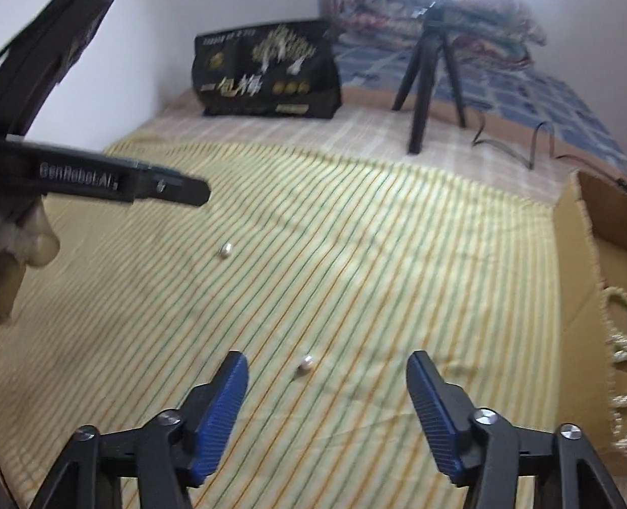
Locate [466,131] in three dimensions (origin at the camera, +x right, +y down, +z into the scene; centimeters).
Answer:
(21.7, -18.2, 38.3)

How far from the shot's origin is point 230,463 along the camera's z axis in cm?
14.0

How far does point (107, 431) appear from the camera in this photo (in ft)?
0.49

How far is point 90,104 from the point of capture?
37.7 cm

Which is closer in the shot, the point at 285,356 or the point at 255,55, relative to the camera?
the point at 285,356

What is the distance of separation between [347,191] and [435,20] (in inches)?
9.92

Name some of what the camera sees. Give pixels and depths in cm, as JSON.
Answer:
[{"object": "cardboard box", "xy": [581, 264], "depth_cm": 15.7}]

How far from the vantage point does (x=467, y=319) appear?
0.617 ft

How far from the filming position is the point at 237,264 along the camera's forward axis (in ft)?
0.78

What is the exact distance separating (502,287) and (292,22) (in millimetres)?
412

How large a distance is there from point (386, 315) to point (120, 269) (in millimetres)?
232

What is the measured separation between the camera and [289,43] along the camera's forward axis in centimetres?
36.3

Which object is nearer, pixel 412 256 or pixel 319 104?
pixel 412 256

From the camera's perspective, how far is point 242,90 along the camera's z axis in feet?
1.37

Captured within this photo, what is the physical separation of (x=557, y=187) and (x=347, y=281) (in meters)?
0.31

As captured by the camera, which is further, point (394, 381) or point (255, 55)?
point (255, 55)

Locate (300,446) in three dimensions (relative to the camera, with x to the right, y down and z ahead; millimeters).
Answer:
(-8, 104, 145)

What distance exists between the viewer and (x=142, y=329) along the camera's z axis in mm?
203
